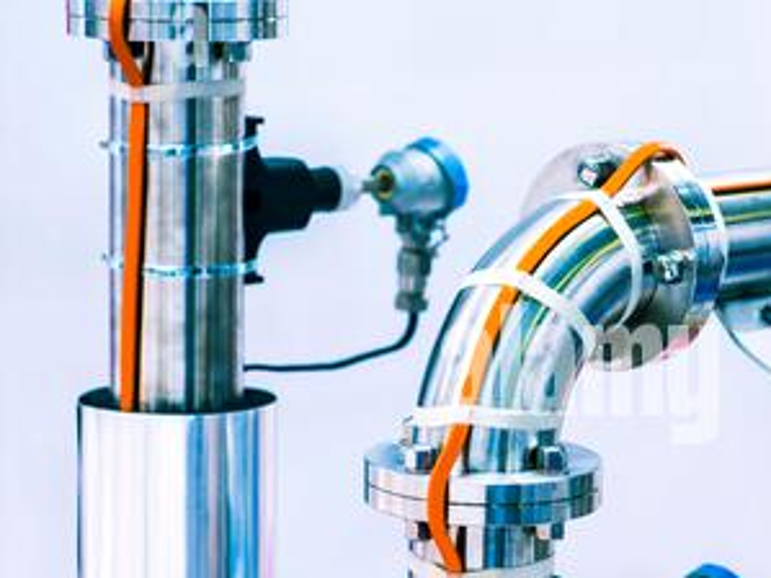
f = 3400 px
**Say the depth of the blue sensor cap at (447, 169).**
2435 mm

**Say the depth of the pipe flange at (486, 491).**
1928 mm

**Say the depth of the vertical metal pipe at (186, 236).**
2134 mm

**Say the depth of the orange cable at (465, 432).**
1945 mm

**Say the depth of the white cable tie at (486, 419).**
1950 mm

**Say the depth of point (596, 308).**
2039 mm

